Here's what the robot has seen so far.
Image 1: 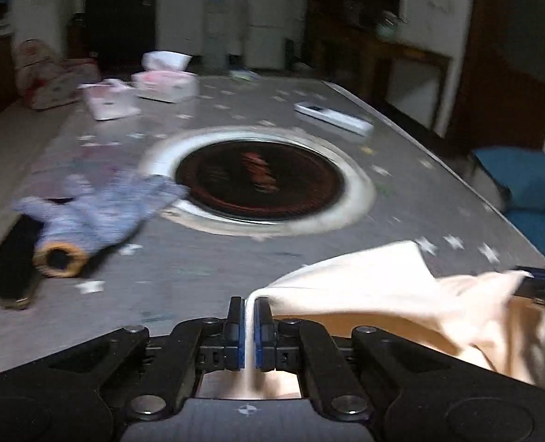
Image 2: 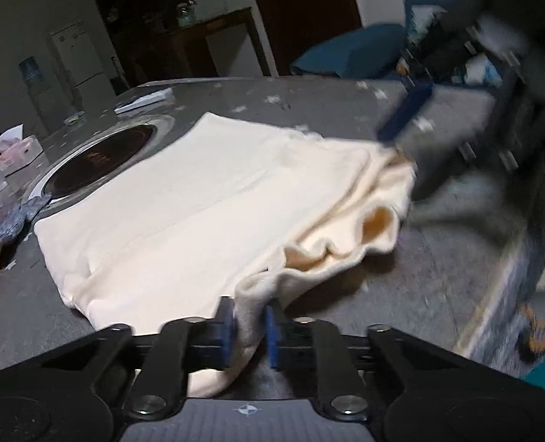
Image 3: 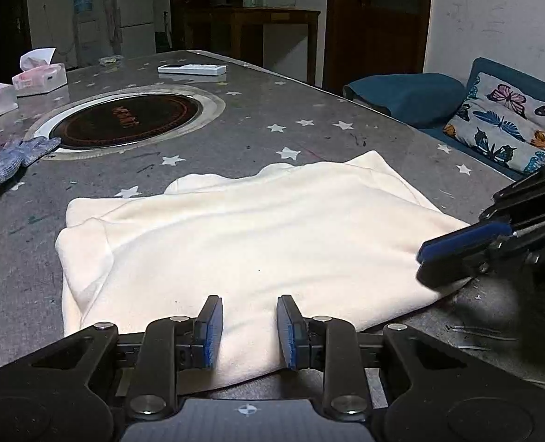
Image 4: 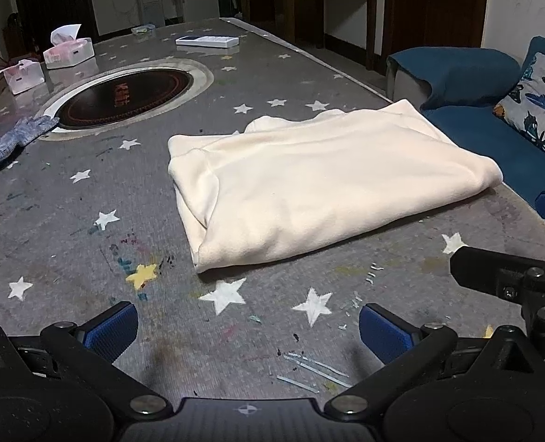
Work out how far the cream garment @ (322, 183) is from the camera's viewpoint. That's 252 mm.
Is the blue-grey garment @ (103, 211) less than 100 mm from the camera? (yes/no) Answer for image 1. no
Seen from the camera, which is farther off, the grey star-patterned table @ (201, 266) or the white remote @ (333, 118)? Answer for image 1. The white remote is the more distant one.
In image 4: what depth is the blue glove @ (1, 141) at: The camera is 375 mm from the blue glove @ (1, 141).
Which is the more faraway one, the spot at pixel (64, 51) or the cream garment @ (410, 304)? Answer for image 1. The spot at pixel (64, 51), it's more distant.
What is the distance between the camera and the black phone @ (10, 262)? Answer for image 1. 259 mm or so.
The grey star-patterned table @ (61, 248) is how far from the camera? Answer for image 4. About 240 mm.
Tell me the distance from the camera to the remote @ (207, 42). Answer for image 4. 656 mm, roughly.
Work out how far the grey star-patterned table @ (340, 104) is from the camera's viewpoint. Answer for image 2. Its depth is about 416 mm.
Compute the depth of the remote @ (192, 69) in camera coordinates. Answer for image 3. 667 mm, roughly.
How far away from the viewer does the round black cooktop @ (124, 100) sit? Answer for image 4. Around 480 mm.
